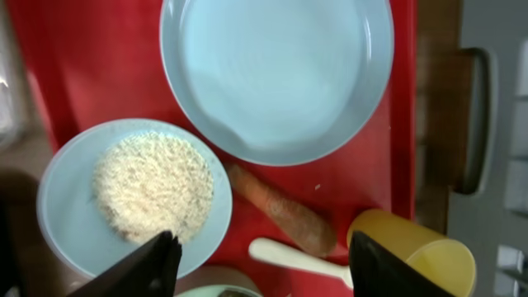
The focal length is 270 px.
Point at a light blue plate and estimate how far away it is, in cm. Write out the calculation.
Position in the image: (276, 75)
Edges: (169, 83), (387, 83)
Span in pixels = 387 - 169 = 218 px
Real span: about 17.3 cm
Distance from the camera = focal length * real span / span in pixels = 270 * 17.3 / 218 = 21.4 cm
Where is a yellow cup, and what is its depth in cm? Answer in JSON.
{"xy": [417, 256], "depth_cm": 18.9}
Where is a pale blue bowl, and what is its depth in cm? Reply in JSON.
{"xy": [62, 207], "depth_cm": 17.2}
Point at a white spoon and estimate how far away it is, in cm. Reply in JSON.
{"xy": [297, 260], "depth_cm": 26.0}
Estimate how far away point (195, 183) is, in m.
0.200
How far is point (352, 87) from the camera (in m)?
0.235
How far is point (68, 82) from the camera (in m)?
0.192
